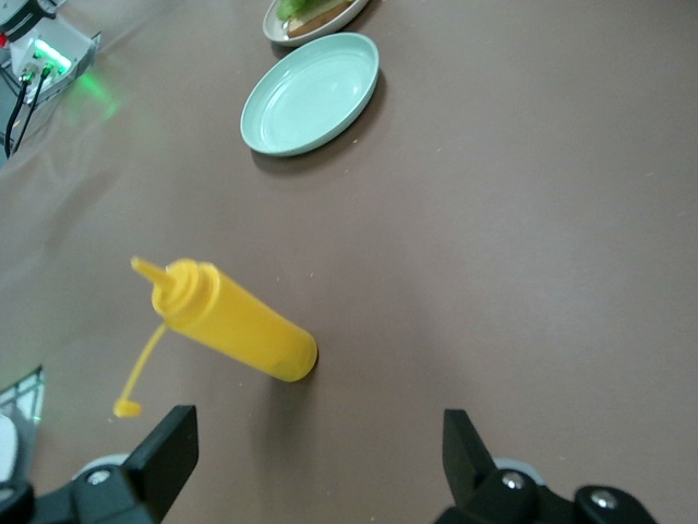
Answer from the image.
the point at 233,411 further from lens than the point at 188,205

No

How far into the scene is the yellow bottle, counting from the camera? [mm]

283 mm, roughly.

